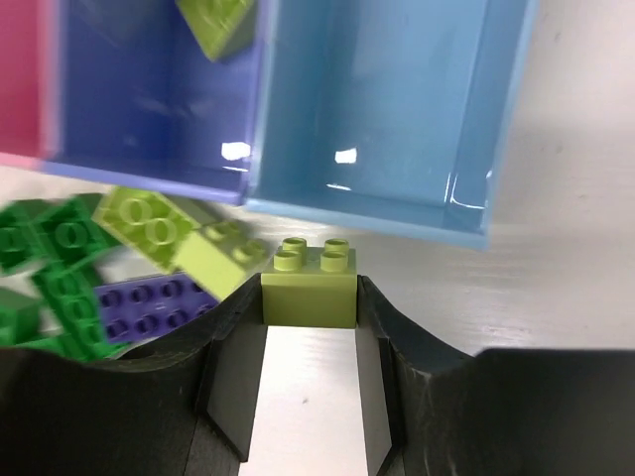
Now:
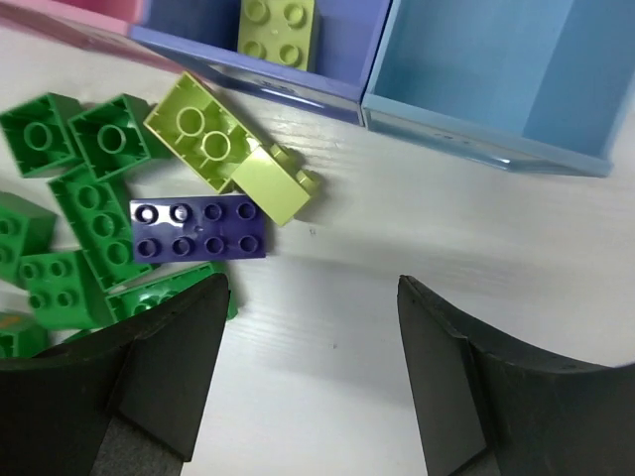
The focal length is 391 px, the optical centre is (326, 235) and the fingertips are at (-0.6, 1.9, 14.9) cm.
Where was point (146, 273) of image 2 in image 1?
[120, 349]
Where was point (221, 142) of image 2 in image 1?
[166, 227]
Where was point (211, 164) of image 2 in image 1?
[160, 247]
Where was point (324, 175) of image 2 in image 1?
[269, 241]
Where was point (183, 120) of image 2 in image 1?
[131, 211]
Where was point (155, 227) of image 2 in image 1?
[120, 310]
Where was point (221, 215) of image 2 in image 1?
[177, 292]
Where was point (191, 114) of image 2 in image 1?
[137, 205]
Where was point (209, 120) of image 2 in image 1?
[156, 207]
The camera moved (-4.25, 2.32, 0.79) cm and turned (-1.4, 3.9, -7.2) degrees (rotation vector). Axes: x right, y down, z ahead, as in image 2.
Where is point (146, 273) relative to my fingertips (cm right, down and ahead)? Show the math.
Match in image 1: (120, 349)
Lens distortion: small
With the camera's turn undone = (120, 349) rotated by (1.4, -3.9, 7.2) degrees = (73, 314)
Shift in x = 73 - 146 = -73 px
Pixels from centre = 73 - 326 = -253 px
Depth = (focal length * move right - pixels from centre * move ahead) / shift = (391 * (-4.25) - (-253) * 0.79) / (-73) = (-1661.75 - (-199.87)) / (-73) = -1461.88 / (-73) = 20.0 cm
Right of the camera = (x - centre x) * depth / focal length = (146 - 326) * 20.0 / 391 = -9.2 cm
Down from the camera = (y - centre y) * depth / focal length = (273 - 235) * 20.0 / 391 = 1.9 cm
From the fingertips = (right, down, depth) - fingertips = (-9.2, 1.9, 20.0) - (-0.6, 1.9, 14.9) = (-8.6, 0.0, 5.1) cm
Between the fingers? no
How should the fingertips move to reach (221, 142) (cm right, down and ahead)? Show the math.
Match in image 1: (166, 227)
Lens distortion: small
With the camera's turn undone = (166, 227) rotated by (1.4, -3.9, 7.2) degrees = (137, 195)
Shift in x = 137 - 221 = -84 px
Pixels from centre = 137 - 326 = -189 px
Depth = (focal length * move right - pixels from centre * move ahead) / shift = (391 * (-4.25) - (-189) * 0.79) / (-84) = (-1661.75 - (-149.31)) / (-84) = -1512.44 / (-84) = 18.0 cm
Right of the camera = (x - centre x) * depth / focal length = (221 - 326) * 18.0 / 391 = -4.8 cm
Down from the camera = (y - centre y) * depth / focal length = (142 - 235) * 18.0 / 391 = -4.3 cm
From the fingertips = (right, down, depth) - fingertips = (-4.8, -4.3, 18.0) - (-0.6, 1.9, 14.9) = (-4.2, -6.2, 3.1) cm
Between the fingers? no
